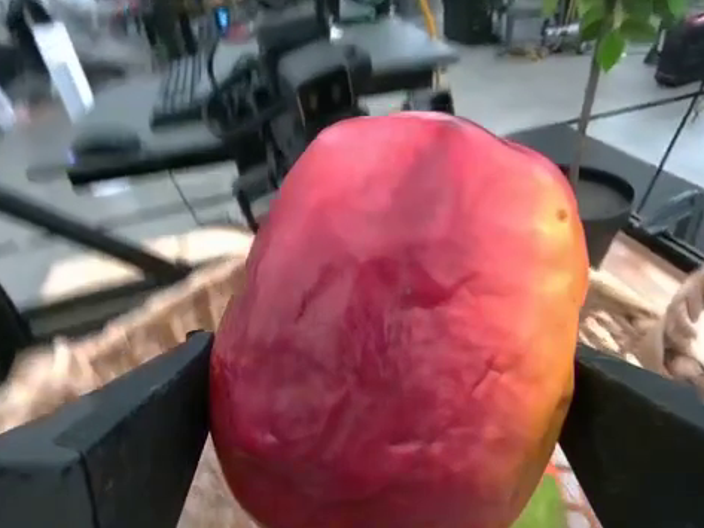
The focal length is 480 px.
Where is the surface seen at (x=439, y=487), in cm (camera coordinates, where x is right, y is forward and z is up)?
(1.4, 7.6, -3.5)

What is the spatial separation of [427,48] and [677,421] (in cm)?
93.7

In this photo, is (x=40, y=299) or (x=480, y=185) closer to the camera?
(x=480, y=185)

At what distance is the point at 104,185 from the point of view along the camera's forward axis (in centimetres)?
82.3

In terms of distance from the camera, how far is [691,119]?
9.855 ft

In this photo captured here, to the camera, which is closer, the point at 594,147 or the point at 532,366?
the point at 532,366

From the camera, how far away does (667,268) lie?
21.21 inches

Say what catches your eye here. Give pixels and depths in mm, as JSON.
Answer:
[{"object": "red-orange fruit", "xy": [402, 319], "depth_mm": 77}]

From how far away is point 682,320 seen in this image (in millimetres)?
167

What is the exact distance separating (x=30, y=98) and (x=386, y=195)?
182.76 inches

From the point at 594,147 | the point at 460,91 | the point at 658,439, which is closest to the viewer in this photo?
the point at 658,439

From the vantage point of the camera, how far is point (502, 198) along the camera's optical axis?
8.2 centimetres

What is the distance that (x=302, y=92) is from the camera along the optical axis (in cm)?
34.6

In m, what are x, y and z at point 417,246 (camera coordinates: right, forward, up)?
(0.010, 0.078, 0.003)

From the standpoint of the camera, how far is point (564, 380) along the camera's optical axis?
0.084 metres

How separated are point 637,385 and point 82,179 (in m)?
0.907

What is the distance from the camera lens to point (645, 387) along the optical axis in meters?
0.077

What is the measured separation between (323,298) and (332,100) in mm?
309
